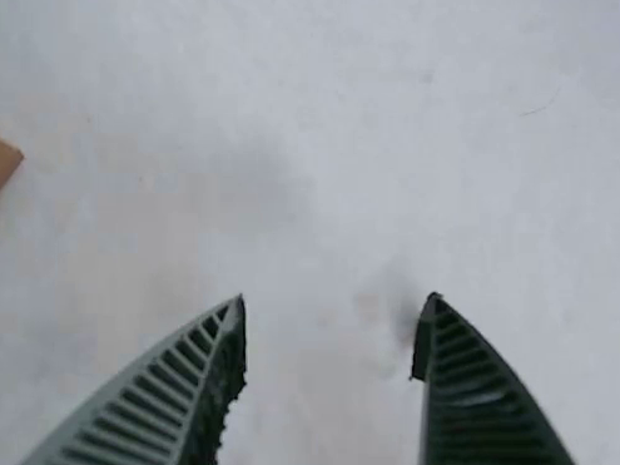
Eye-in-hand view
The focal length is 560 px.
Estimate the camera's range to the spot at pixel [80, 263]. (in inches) 6.0 inches.
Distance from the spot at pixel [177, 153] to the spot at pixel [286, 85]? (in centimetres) 4.1 centimetres.
